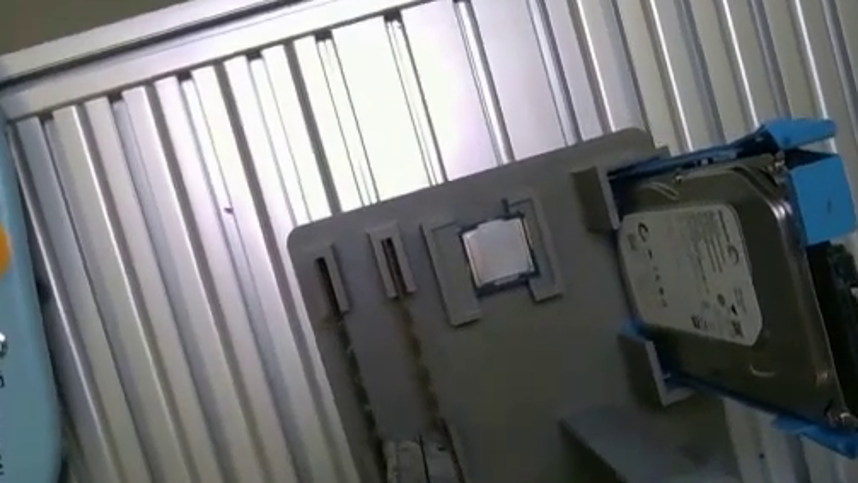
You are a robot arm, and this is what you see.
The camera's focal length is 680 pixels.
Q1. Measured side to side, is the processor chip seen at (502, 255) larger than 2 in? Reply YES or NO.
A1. NO

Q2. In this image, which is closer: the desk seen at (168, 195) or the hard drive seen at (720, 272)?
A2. The hard drive, by the look of it.

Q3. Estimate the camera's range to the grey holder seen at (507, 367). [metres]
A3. About 0.373 m from the camera.

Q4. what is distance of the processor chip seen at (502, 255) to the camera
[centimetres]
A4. Close to 35.9 cm.

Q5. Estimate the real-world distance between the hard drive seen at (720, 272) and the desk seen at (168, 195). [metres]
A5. Approximately 0.276 m.

